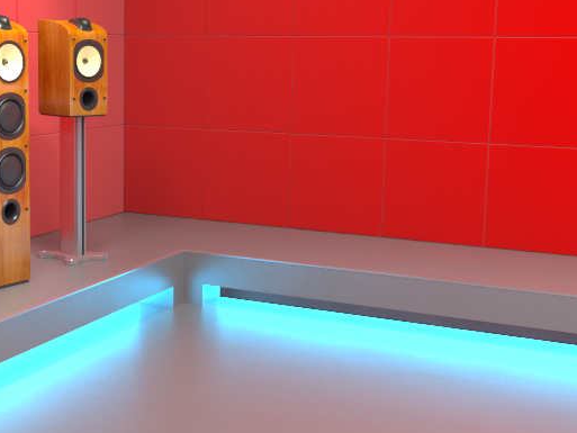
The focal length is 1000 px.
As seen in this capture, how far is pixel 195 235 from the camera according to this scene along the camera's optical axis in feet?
16.4

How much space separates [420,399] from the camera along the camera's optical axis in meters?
3.51

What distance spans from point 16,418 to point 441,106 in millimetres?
2660

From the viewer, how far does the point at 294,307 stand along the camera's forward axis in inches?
184

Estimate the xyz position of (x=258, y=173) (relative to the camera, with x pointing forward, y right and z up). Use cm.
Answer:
(530, -16, 23)

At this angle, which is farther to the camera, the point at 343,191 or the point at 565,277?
the point at 343,191

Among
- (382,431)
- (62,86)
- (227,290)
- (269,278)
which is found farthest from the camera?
(227,290)

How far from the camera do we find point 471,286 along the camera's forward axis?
164 inches

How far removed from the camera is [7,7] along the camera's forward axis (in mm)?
4464

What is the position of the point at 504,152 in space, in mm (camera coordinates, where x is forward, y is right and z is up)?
(4836, 1008, 304)

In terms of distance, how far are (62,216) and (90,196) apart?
0.95 metres

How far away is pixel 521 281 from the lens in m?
4.23

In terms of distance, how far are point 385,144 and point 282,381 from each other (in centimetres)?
177

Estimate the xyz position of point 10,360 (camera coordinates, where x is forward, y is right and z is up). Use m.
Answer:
(3.71, -1.05, -0.55)

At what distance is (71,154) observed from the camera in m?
4.26

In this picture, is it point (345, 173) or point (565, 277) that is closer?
point (565, 277)

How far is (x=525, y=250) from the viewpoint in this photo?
487cm

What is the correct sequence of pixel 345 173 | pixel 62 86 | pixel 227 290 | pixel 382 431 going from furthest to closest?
pixel 345 173 > pixel 227 290 > pixel 62 86 > pixel 382 431

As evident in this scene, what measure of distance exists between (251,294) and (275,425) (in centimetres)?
158

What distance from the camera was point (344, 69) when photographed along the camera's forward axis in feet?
16.6

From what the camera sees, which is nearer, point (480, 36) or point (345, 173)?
point (480, 36)

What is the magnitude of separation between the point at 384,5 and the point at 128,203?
5.93 ft

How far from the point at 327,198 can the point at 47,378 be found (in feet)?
6.81
